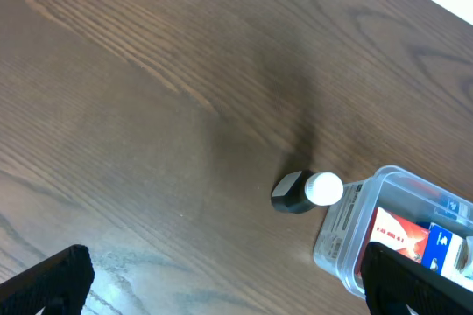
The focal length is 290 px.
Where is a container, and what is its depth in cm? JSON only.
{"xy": [396, 191], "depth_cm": 31.9}
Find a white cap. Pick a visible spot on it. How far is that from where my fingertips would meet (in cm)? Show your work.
Where the fingertips would meet: pixel (217, 258), depth ≈ 9.5 cm
White cap: pixel (324, 184), depth ≈ 25.7 cm
Forward = object depth - fingertip depth = 25.7 - 9.5 = 16.2 cm
Right of the fingertips ≈ 9.5 cm
Down from the fingertips ≈ -1.0 cm
Distance = sqrt(forward^2 + right^2 + down^2) = sqrt(16.2^2 + 9.5^2 + (-1.0)^2) = 18.8 cm
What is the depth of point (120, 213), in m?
0.338
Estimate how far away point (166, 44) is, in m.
0.381
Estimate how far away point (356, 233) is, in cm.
28.0
